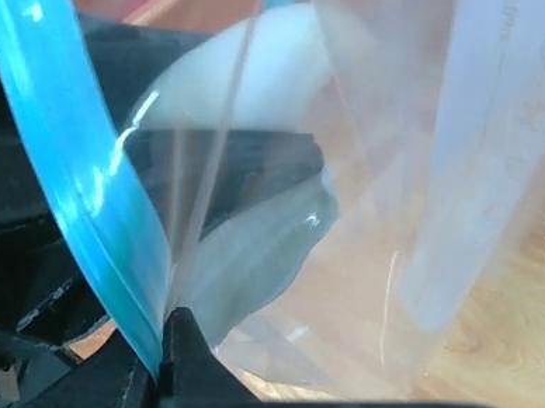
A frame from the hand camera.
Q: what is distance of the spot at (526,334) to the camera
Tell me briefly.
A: Roughly 330 mm.
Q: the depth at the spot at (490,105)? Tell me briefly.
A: 329 mm, roughly.
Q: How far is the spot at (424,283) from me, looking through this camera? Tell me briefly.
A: About 338 mm.
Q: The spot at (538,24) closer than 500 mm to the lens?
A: yes
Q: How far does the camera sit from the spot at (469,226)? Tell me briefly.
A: 333 mm.
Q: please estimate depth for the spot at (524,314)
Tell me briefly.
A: I'd say 331 mm.
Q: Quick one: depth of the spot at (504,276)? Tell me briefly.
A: Close to 336 mm.
